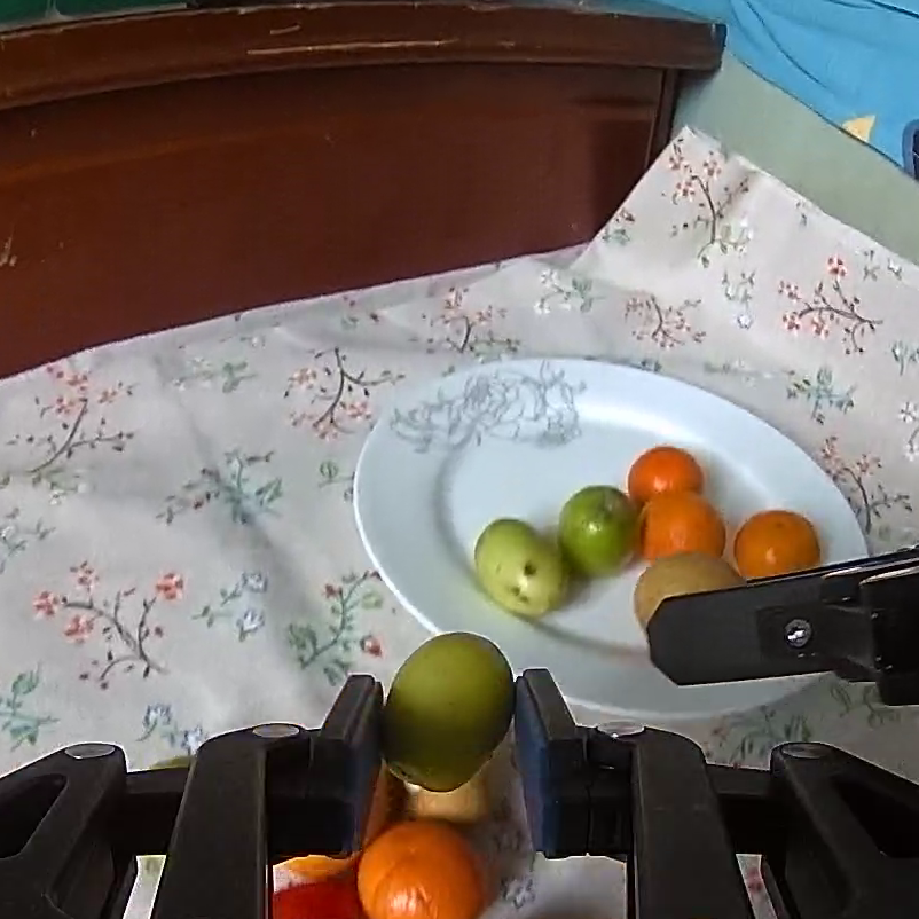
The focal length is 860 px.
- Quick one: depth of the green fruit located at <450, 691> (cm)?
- It's 14.7 centimetres away.
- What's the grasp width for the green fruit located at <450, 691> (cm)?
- roughly 2.2 centimetres
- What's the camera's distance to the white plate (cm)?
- Roughly 36.0 centimetres.
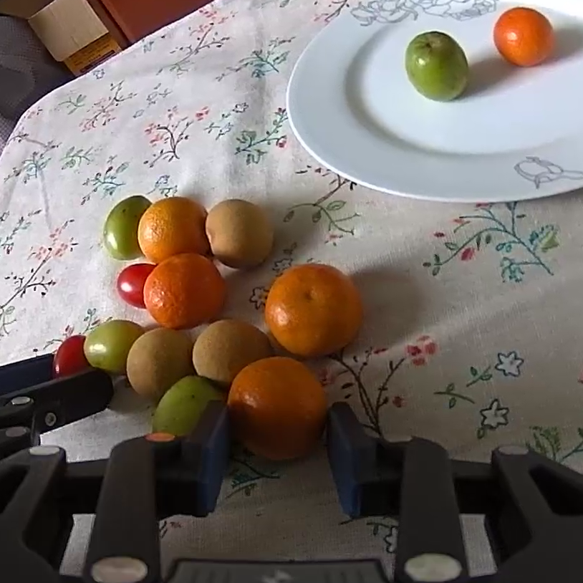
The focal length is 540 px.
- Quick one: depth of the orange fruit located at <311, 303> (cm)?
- It's 17.5 centimetres away.
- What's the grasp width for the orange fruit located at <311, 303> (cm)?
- roughly 3.3 centimetres
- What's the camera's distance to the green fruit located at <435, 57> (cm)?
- Roughly 21.0 centimetres.
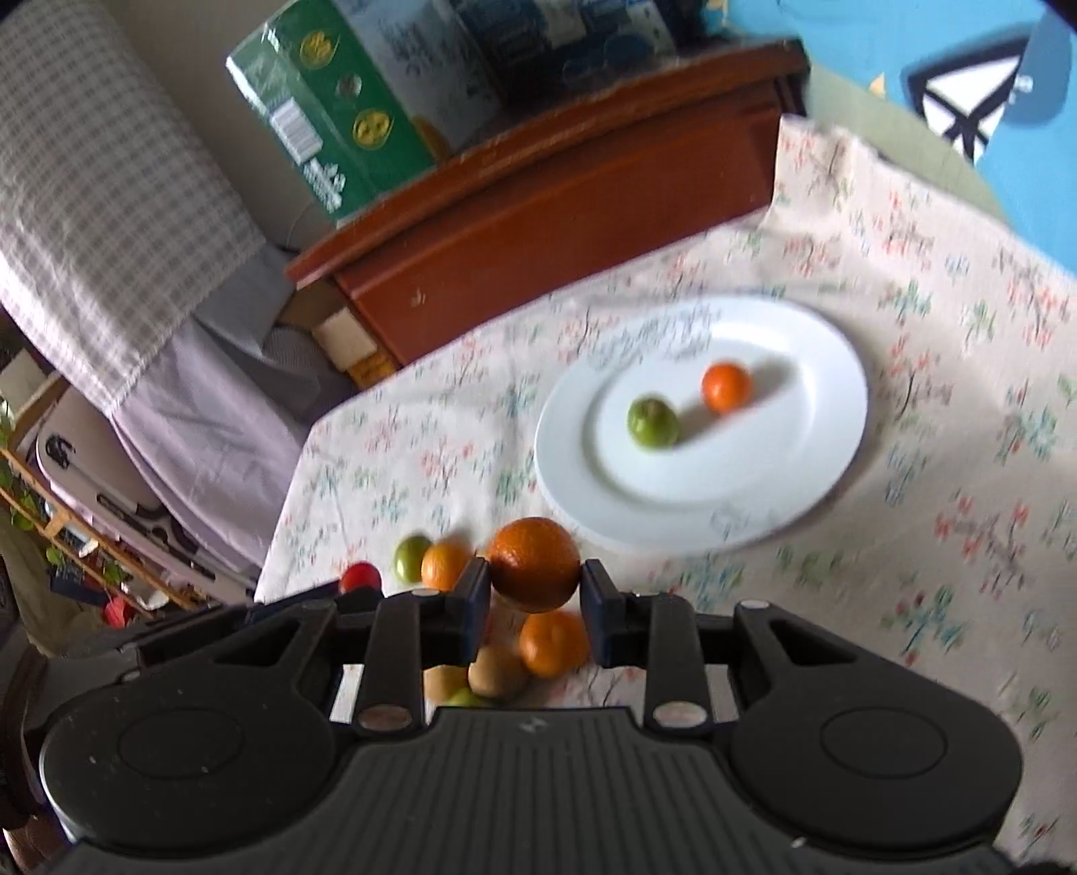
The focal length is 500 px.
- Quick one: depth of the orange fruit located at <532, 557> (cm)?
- It's 13.9 centimetres away.
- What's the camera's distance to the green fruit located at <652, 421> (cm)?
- Roughly 26.4 centimetres.
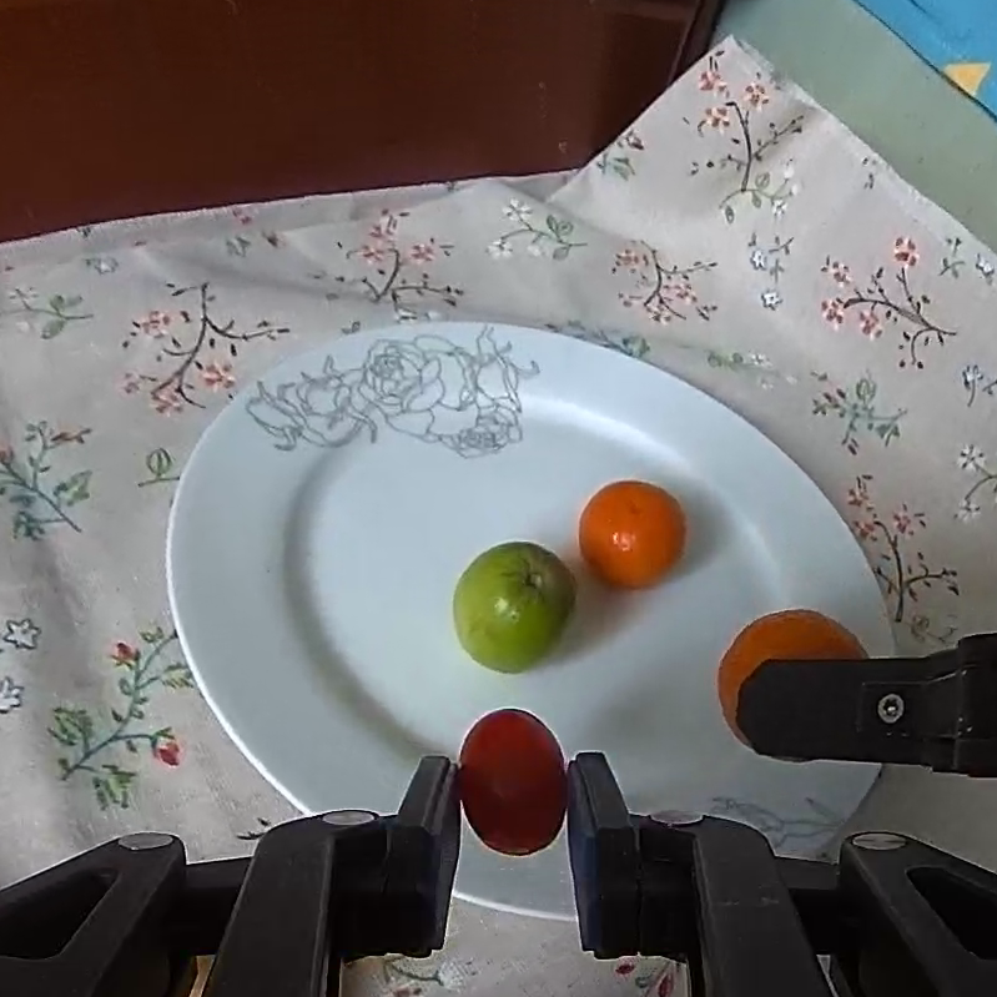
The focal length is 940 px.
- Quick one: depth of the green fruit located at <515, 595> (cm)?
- It's 21.3 centimetres away.
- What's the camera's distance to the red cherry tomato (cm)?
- Roughly 14.7 centimetres.
